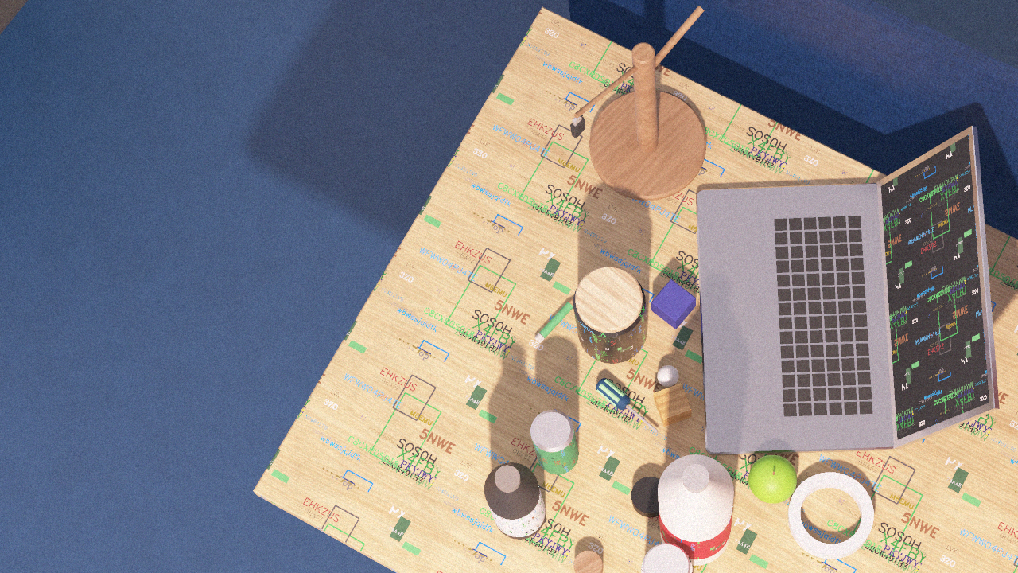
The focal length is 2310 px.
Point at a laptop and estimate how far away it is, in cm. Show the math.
Pixel: (847, 309)
Edge pixels: (833, 184), (854, 450)
Size in the image = √((854 - 833)² + (450 - 184)²) = 267 px
Real size ≈ 35.2 cm
Depth = focal length · real size / size in the image = 2310 · 35.2 / 267 = 304.5 cm
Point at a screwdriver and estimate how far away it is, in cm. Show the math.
Pixel: (617, 398)
Edge pixels: (599, 382), (657, 432)
Size in the image = √((657 - 599)² + (432 - 382)²) = 77 px
Real size ≈ 9.7 cm
Depth = focal length · real size / size in the image = 2310 · 9.7 / 77 = 291.0 cm
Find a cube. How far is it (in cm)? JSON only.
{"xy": [672, 404], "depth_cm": 289.8}
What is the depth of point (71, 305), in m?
4.03
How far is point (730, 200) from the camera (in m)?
3.00
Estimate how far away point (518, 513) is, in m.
2.76
